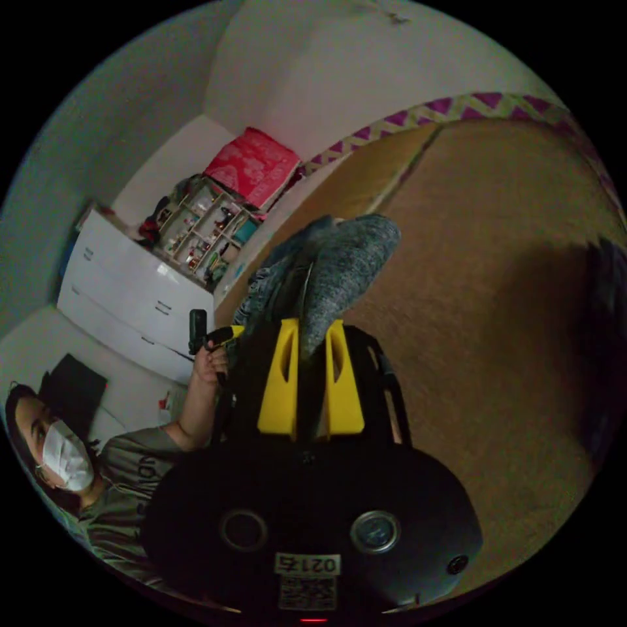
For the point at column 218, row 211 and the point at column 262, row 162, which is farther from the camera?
The point at column 218, row 211.
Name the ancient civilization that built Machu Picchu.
Machu Picchu was built by the Inca.
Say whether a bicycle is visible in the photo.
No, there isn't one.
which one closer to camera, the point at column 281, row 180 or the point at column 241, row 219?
The point at column 281, row 180.
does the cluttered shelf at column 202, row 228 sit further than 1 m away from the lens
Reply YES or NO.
YES.
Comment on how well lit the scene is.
It is rather dim.
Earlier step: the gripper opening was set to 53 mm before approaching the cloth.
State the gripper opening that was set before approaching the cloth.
The gripper opening was set to 53 mm.
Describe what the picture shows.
A fisheye view of a dim room shows a gripper with yellow jaws holding dark grey fabric, with a masked person, a white drawer unit and a cluttered set of compartments on the left and a brown floor on the right.
